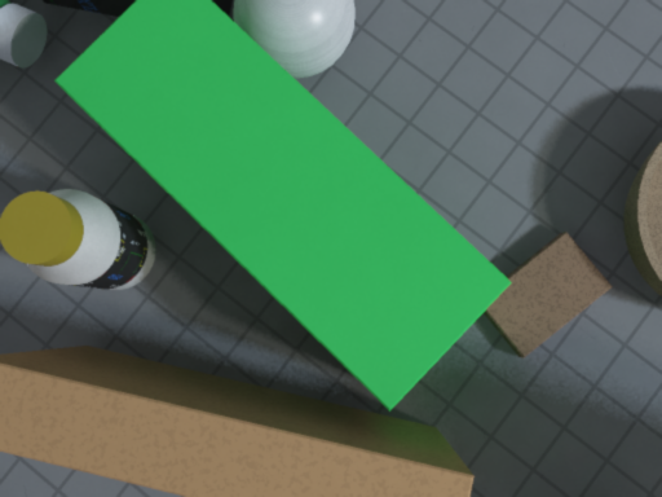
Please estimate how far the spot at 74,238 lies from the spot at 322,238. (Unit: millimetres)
103 millimetres

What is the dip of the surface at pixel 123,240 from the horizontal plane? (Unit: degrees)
90 degrees

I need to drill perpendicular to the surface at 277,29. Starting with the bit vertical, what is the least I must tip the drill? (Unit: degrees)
37 degrees

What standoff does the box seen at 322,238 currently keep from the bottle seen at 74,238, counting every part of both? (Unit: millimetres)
26 millimetres

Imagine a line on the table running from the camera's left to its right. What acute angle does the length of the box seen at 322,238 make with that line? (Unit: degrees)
44 degrees

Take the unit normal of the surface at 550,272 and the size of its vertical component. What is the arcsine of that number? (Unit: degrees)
90 degrees

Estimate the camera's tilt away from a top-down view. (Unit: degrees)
6 degrees

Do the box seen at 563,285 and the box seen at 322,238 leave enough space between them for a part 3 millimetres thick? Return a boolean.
true

